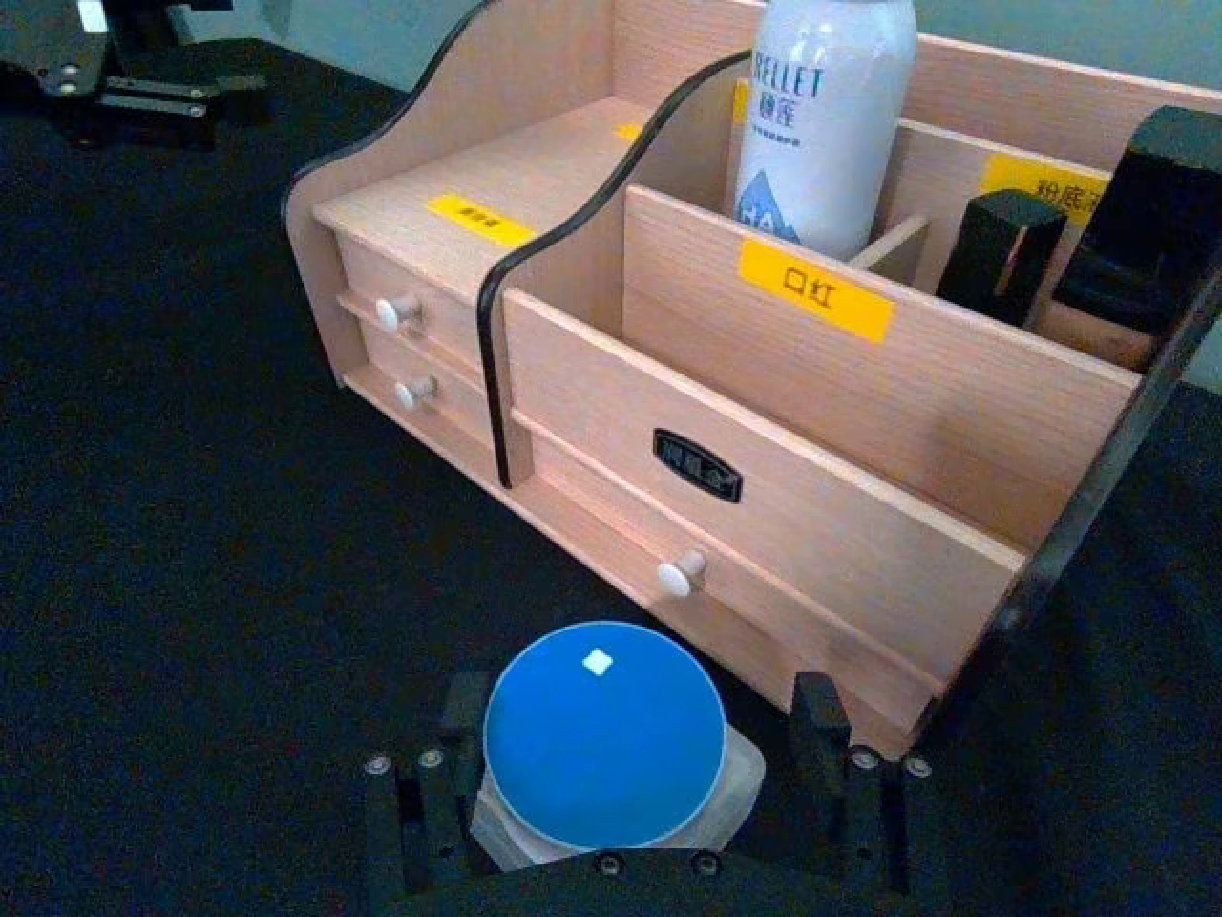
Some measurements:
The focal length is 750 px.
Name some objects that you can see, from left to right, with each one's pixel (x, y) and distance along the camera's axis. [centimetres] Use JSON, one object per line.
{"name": "wooden desk organizer", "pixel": [793, 459], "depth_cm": 17.9}
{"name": "white spray bottle", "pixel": [831, 77], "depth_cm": 19.7}

